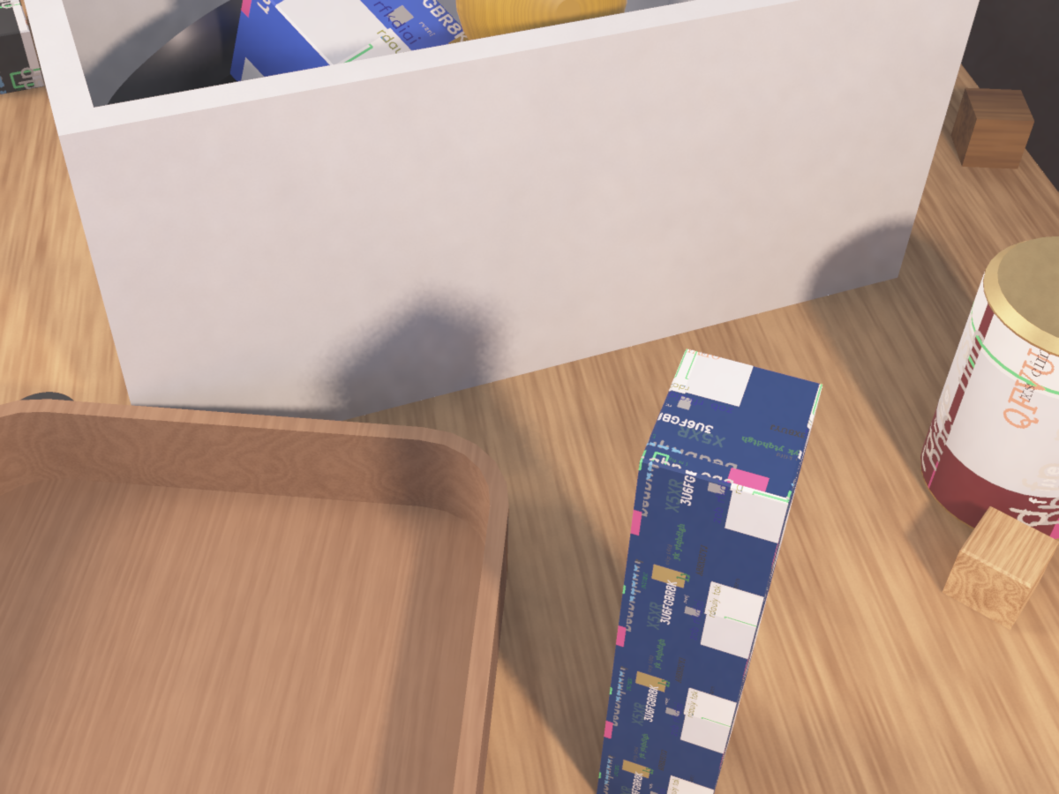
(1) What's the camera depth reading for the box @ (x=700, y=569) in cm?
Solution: The box @ (x=700, y=569) sits about 35.5 cm away.
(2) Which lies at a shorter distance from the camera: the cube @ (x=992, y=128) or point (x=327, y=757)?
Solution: Point (x=327, y=757), by the look of it.
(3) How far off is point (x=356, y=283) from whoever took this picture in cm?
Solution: 53.4 cm, roughly.
